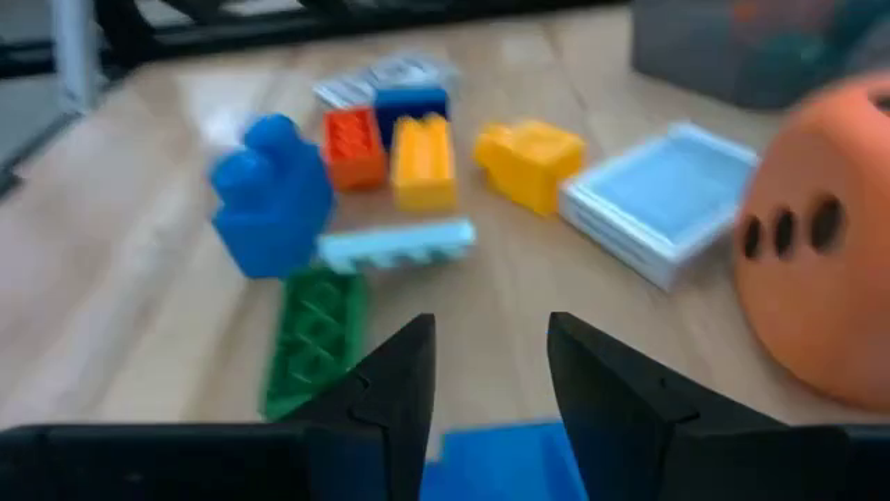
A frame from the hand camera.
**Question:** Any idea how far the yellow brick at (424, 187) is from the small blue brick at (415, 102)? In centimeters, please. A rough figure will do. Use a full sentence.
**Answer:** The direct distance between the yellow brick at (424, 187) and the small blue brick at (415, 102) works out to 7 cm.

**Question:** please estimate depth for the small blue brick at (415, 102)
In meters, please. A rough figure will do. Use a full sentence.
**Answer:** Seen from the camera, the small blue brick at (415, 102) lies at a depth of 0.28 m.

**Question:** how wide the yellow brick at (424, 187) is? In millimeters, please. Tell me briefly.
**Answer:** The yellow brick at (424, 187) measures 33 mm across.

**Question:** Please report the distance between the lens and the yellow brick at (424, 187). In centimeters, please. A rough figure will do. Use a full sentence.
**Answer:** In this image, the depth of the yellow brick at (424, 187) is roughly 24 cm.

